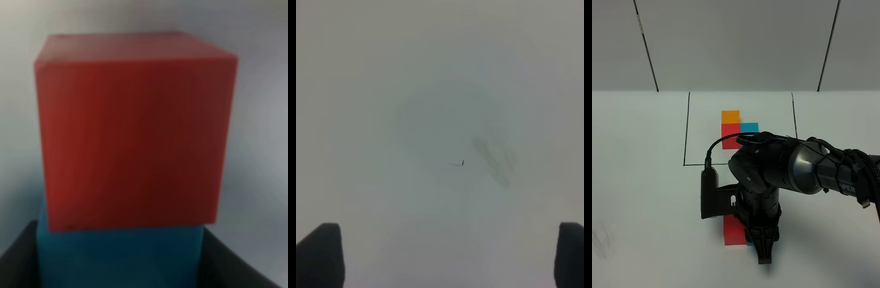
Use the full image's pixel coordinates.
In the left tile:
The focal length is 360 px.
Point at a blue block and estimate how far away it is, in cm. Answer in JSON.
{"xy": [120, 252], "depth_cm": 9.5}
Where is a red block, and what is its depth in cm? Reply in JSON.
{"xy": [132, 128], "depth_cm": 7.8}
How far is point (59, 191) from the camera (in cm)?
8.4
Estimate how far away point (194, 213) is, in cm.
8.8
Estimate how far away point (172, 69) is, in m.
0.073
